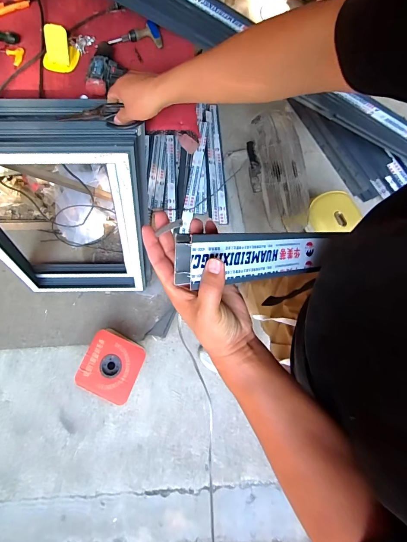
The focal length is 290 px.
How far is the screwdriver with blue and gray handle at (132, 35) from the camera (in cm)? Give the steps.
Endpoints: (106, 41), (163, 44)
Actual span ≈ 15.5 cm
Span in the image = √((163 − 106)² + (44 − 41)²) = 57 px
Distance from the camera = focal length × actual span ÷ span in the image = 290 × 15.5 ÷ 57 = 78.9 cm
